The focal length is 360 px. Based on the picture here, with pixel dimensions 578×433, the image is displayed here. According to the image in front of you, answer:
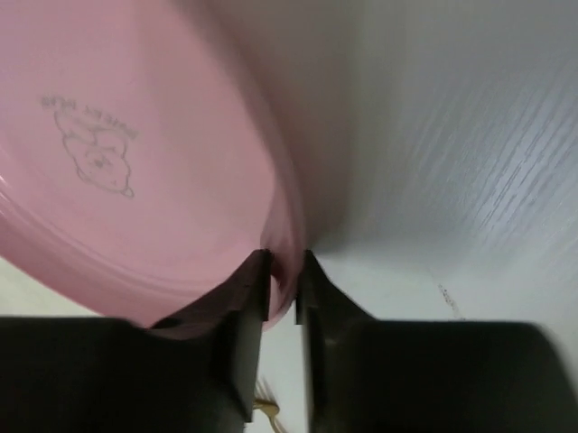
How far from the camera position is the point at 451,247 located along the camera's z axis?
12.8cm

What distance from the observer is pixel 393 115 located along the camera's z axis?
0.106 m

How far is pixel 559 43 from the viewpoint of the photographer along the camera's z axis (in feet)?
0.272

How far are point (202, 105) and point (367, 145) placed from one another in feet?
0.186

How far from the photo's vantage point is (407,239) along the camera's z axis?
0.433 ft

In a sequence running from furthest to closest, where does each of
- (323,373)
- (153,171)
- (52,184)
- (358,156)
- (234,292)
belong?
(52,184) > (153,171) > (358,156) > (234,292) > (323,373)

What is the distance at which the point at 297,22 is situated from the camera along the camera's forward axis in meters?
0.098

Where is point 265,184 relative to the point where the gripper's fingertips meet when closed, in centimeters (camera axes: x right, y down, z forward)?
(-0.6, -3.0, -1.8)

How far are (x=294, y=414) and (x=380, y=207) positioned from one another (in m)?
0.210

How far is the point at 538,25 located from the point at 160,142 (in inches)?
4.81

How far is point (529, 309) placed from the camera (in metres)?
0.134

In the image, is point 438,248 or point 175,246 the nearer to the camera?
point 438,248

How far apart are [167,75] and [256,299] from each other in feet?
0.256

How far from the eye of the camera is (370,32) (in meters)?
0.094

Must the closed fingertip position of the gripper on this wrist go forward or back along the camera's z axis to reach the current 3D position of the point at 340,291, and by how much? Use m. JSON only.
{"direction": "back", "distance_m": 0.050}

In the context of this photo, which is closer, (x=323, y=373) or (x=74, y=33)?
(x=323, y=373)

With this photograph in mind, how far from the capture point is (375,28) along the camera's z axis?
0.093 m

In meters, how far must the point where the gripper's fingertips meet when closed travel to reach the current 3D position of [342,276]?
0.028

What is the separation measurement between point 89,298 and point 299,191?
144mm

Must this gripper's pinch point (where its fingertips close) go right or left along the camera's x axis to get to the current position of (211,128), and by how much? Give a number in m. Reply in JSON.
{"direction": "left", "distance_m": 0.024}

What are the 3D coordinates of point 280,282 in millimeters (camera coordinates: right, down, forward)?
(-7, 29, 150)

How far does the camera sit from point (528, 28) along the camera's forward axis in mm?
83

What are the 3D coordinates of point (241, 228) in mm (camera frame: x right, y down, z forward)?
(-23, 6, 150)

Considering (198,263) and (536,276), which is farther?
(198,263)

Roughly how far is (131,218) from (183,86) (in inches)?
3.20

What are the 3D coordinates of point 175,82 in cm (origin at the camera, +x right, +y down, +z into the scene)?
(-4.0, -4.4, 11.7)

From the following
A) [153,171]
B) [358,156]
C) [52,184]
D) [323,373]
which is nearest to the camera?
[323,373]
